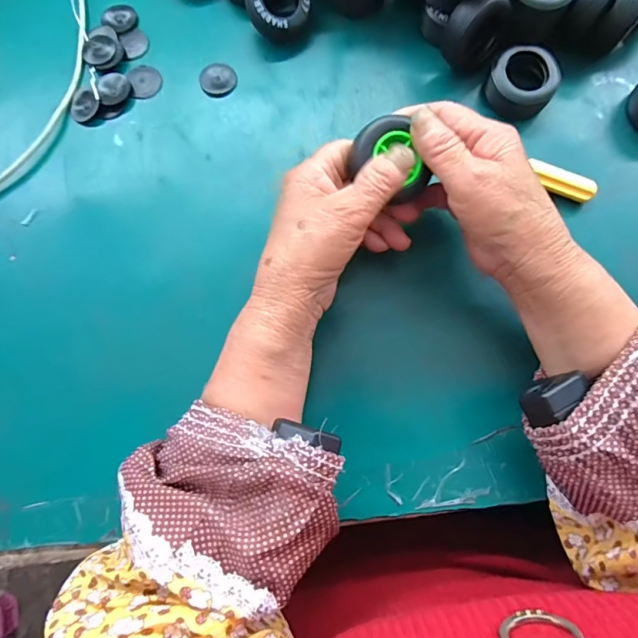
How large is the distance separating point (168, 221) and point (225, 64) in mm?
136

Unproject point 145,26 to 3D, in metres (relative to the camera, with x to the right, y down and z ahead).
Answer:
(-0.141, -0.237, 0.346)

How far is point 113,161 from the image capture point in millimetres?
321

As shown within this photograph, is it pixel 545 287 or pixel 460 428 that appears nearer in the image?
pixel 545 287

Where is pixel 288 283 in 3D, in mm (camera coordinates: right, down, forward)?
(-16, -19, 227)

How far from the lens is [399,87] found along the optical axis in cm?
33.6

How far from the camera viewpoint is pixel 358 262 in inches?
12.07

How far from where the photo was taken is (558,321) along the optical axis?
24.0cm

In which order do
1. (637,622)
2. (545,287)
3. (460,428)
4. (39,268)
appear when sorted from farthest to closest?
(39,268) > (460,428) > (545,287) > (637,622)

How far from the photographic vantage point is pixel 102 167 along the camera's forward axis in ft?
1.051

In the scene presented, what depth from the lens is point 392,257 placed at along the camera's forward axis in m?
0.310

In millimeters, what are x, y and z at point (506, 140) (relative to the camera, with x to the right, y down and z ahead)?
(101, -95, 230)

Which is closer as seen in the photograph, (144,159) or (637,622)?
(637,622)

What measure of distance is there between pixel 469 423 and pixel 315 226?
165 millimetres

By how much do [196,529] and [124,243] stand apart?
0.684ft

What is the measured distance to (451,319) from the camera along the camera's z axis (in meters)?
0.302

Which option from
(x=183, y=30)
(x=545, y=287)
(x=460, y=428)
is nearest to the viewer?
(x=545, y=287)

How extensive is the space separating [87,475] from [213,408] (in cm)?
11.9

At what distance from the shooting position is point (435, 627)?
0.191m

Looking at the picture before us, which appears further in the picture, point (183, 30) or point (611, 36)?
point (183, 30)

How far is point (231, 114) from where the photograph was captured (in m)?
0.329

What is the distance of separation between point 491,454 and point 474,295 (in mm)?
108

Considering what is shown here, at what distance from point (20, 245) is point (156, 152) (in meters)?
0.119
